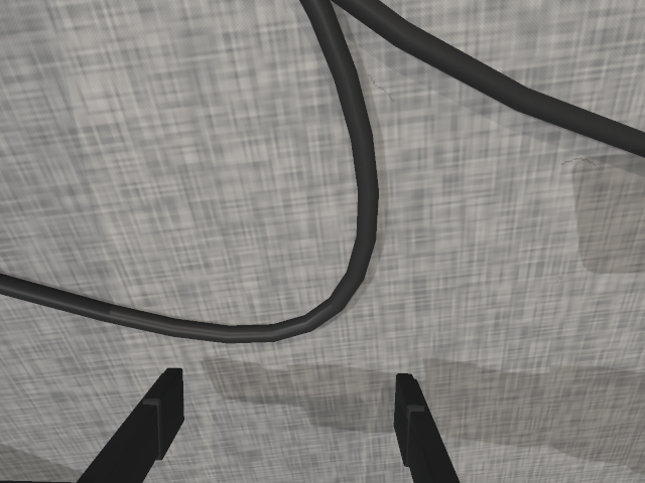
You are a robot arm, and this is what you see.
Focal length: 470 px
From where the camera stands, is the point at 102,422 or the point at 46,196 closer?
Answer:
The point at 46,196.
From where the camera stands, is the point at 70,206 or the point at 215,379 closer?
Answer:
The point at 70,206.
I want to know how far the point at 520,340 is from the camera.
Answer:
15.7 cm.
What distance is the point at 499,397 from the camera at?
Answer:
17.2 cm.
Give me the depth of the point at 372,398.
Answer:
17.0 cm.
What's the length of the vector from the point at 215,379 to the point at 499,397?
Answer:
10.3 cm.
